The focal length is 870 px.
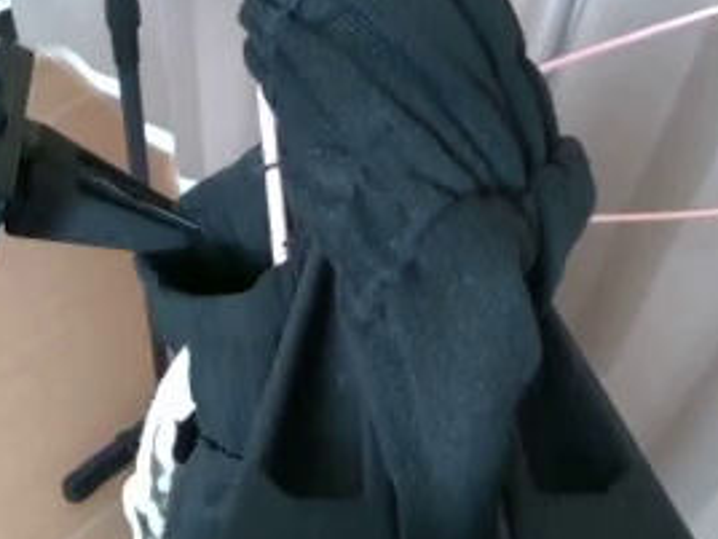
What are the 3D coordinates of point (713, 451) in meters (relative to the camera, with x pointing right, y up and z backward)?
(0.503, -0.259, -1.231)

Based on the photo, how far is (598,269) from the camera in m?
1.191

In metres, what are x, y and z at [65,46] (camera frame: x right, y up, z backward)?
(-0.694, 0.525, -2.016)

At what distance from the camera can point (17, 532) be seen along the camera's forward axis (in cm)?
134.1

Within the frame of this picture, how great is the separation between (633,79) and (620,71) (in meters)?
0.021

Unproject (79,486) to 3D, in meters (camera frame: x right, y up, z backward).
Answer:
(-0.451, -0.349, -1.380)

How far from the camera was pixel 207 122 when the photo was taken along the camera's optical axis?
5.699 ft

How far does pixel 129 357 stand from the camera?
5.138 feet

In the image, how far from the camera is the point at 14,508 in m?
1.362

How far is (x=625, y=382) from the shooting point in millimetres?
1241

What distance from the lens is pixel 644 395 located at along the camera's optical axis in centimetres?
126.1

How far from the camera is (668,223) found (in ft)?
3.371

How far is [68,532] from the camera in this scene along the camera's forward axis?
1359mm

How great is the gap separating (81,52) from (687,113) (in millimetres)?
1465
